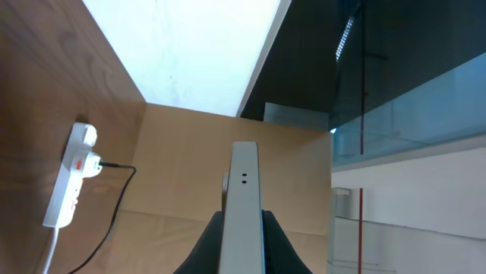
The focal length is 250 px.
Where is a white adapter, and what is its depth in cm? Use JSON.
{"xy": [80, 164], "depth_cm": 47.2}
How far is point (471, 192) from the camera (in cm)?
178.2
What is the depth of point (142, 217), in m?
0.873
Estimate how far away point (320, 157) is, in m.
0.989
